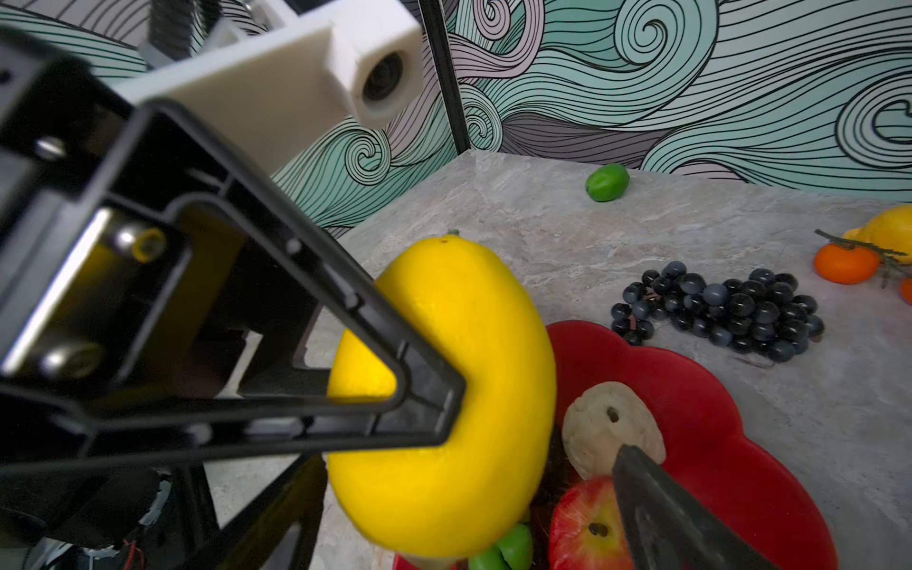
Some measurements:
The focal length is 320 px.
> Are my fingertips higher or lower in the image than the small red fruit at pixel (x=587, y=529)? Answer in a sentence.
In the image, the fingertips appear higher than the small red fruit at pixel (x=587, y=529).
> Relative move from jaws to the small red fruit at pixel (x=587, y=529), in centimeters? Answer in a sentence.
Measured from the fingertips in the gripper frame, the small red fruit at pixel (x=587, y=529) lies 6.9 cm to the right, 11.2 cm down and 4.3 cm forward.
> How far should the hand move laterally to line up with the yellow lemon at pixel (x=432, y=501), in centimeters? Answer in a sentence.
Relative to the jaws, the side-to-side position of the yellow lemon at pixel (x=432, y=501) is 0.8 cm to the left.
